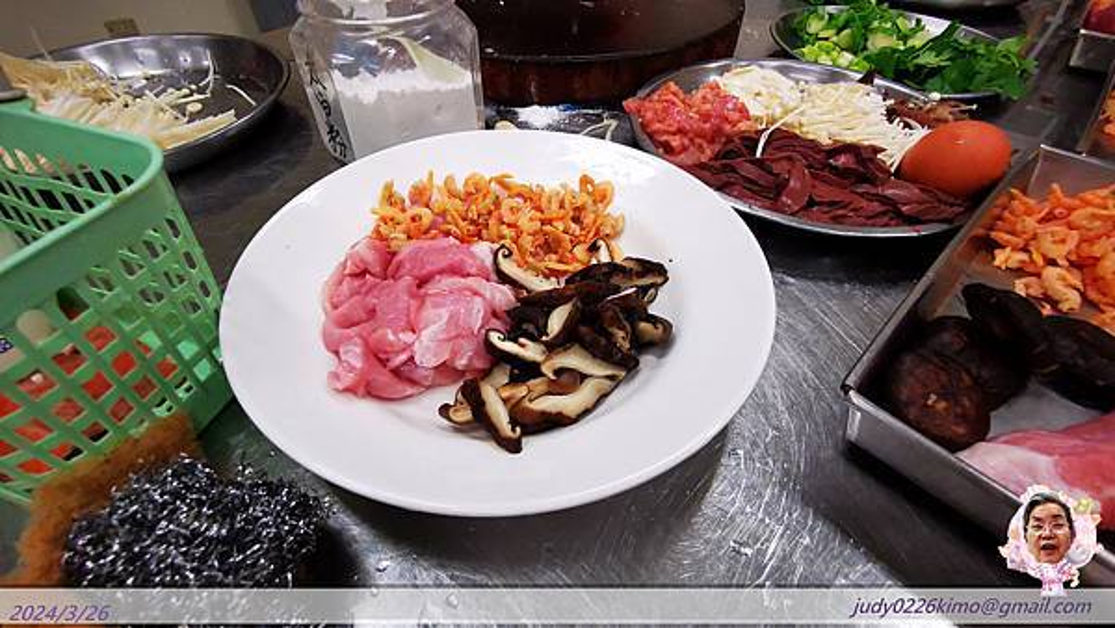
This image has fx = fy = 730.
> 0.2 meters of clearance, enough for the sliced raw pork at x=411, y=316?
yes
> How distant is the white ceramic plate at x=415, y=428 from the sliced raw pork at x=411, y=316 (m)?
0.053 meters
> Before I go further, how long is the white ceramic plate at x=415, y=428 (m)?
0.216 meters
